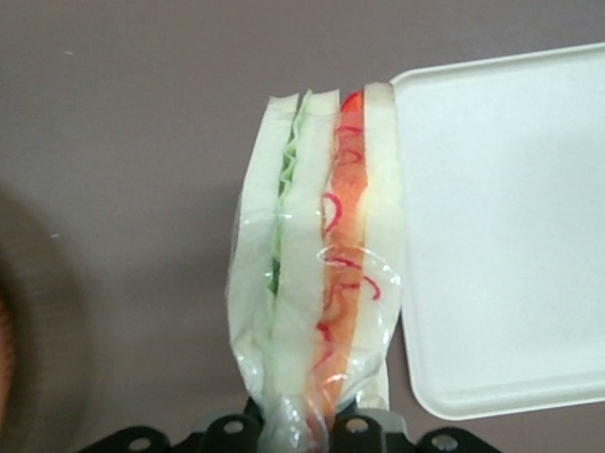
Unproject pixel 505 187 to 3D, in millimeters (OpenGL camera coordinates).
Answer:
(153, 30, -383)

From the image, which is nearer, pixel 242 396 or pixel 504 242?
pixel 504 242

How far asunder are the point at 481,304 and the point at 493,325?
1.9 cm

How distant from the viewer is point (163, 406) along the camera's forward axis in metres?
0.434

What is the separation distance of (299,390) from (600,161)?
0.347 metres

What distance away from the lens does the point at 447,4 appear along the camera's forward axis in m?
0.378

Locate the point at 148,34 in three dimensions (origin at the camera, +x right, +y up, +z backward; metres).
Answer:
(-0.116, 0.146, -0.407)

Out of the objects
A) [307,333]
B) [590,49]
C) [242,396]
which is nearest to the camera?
[307,333]

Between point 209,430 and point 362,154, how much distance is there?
81 mm

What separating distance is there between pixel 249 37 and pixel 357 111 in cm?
26.7

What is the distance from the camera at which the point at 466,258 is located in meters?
0.392

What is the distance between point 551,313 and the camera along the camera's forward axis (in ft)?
1.273

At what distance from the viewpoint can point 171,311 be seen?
425mm

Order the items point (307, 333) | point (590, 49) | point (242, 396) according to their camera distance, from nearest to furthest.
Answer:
1. point (307, 333)
2. point (590, 49)
3. point (242, 396)

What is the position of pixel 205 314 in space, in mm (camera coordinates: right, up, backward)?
(-76, -69, -423)

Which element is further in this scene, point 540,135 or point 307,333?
point 540,135

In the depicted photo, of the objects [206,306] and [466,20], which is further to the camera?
[206,306]

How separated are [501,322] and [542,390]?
2.48 inches

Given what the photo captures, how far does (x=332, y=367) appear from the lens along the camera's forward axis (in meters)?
0.124

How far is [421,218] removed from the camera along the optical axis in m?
0.393

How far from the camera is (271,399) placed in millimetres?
129

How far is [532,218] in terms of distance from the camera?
383mm

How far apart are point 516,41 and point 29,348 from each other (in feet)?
1.470
